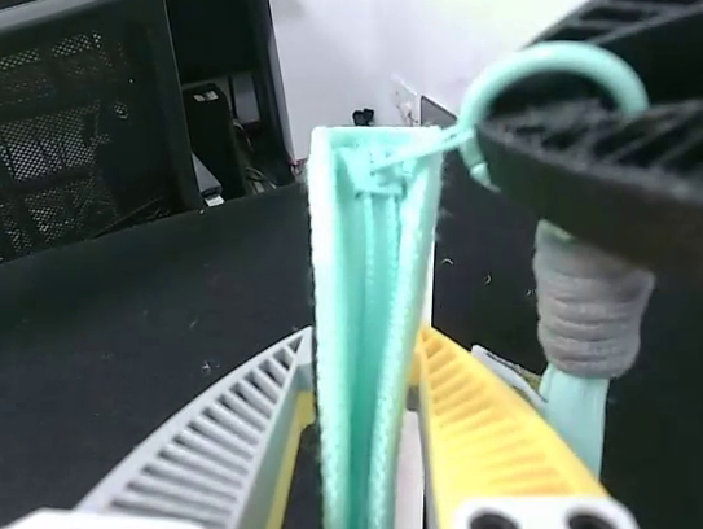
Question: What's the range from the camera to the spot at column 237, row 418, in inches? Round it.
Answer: 4in

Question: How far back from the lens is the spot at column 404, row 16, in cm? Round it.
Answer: 162cm

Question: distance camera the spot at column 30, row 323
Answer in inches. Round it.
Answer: 17in

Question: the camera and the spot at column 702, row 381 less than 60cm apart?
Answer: yep

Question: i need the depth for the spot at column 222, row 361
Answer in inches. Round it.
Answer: 15in

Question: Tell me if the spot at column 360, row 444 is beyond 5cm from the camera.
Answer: yep

